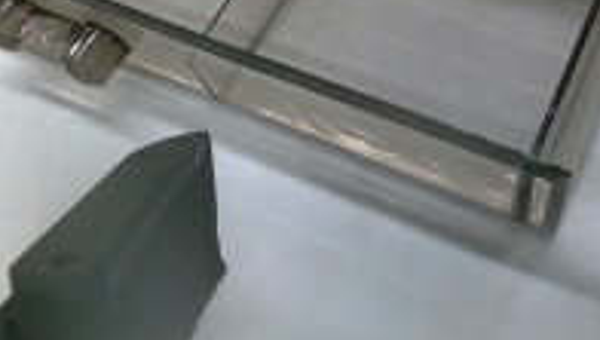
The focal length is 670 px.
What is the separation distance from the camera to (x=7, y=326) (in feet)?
0.227

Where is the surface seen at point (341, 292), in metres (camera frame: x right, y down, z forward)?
(0.008, 0.023, 0.128)

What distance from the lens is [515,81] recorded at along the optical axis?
13.8 centimetres

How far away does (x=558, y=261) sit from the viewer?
120mm

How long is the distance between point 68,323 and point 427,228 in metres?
0.077

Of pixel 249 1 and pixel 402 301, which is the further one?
pixel 249 1

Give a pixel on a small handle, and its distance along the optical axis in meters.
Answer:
(56, 38), 0.148 meters

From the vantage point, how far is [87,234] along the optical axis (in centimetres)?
7.4

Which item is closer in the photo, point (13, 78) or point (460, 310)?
point (460, 310)

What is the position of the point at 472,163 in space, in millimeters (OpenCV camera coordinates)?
(36, -1, 133)

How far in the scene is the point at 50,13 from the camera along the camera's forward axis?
0.488 feet

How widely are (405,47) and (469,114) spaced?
2.3cm

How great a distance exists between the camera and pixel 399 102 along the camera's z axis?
0.468 feet

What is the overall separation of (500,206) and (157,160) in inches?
2.74

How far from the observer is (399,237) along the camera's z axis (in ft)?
0.427

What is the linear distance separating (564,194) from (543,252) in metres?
0.014

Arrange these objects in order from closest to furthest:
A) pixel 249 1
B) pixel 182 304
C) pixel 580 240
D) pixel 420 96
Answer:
pixel 182 304 → pixel 580 240 → pixel 420 96 → pixel 249 1

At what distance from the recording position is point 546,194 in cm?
11.9
